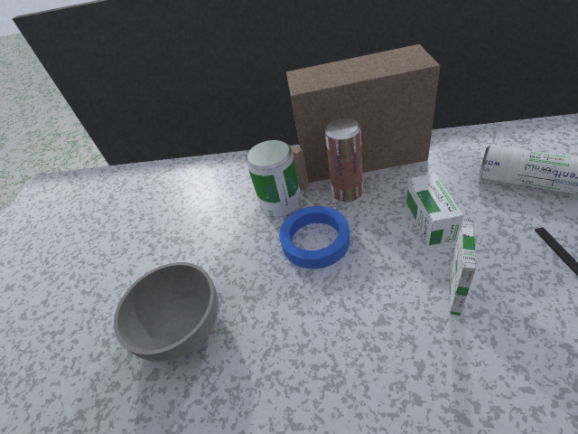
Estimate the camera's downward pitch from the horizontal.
45 deg
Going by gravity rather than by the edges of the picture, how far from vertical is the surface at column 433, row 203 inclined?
90 deg
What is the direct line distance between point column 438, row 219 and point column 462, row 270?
11.9 centimeters
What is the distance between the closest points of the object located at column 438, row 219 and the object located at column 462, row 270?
4.4 centimeters
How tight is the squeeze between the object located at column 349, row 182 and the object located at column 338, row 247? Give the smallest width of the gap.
3.7 centimeters
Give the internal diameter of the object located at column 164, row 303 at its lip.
12.0 centimeters
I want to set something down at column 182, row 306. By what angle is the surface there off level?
0 deg
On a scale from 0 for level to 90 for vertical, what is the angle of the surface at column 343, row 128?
0 deg
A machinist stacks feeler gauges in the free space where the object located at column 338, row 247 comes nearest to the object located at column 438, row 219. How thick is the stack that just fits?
10.4 centimeters
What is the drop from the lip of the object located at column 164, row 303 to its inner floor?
5.2 centimeters
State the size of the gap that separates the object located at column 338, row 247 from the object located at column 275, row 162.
2.1 centimeters
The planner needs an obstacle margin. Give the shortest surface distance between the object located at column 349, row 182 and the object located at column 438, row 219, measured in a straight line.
7.3 centimeters
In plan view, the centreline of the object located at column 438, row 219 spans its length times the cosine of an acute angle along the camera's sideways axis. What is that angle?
83 deg
